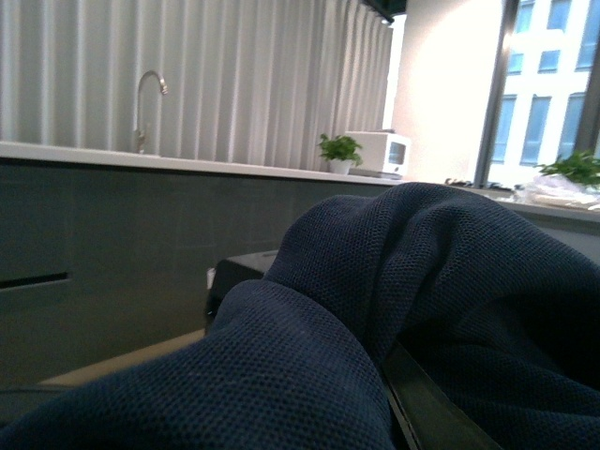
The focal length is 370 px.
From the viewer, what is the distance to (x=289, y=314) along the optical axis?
2.85 inches

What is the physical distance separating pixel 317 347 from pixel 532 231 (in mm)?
61

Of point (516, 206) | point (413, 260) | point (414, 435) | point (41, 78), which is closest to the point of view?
point (414, 435)

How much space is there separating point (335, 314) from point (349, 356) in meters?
0.012

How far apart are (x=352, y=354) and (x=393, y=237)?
1.25 inches

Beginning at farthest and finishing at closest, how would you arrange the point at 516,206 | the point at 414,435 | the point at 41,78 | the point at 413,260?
the point at 41,78 → the point at 516,206 → the point at 413,260 → the point at 414,435

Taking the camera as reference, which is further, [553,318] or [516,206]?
[516,206]

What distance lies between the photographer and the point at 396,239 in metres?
0.088

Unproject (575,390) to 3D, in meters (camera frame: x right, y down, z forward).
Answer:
(0.056, 0.033, 0.076)

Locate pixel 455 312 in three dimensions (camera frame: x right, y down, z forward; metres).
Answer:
(0.035, 0.019, 0.084)

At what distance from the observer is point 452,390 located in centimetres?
8.7

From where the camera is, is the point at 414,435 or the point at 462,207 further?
the point at 462,207

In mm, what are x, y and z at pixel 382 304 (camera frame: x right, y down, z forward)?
(18, 16, 80)

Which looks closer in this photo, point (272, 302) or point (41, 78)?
point (272, 302)

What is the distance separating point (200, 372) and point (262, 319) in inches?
0.57

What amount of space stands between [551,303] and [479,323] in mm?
19

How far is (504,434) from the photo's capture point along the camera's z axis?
0.075 meters

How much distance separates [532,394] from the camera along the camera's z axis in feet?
0.261

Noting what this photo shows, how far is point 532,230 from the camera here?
89mm

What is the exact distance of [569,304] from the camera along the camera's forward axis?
0.087 m

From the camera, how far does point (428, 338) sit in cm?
9.0

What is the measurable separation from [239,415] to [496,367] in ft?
0.198

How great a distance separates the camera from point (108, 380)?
0.063m
